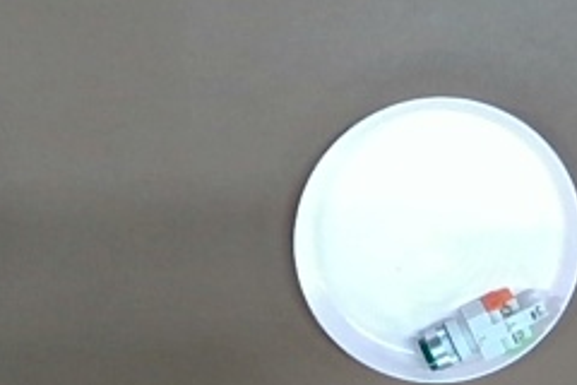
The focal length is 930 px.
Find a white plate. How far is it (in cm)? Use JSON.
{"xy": [441, 200], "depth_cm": 60.0}
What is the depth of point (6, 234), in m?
0.615
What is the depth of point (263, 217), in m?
0.609
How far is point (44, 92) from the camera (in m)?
0.598
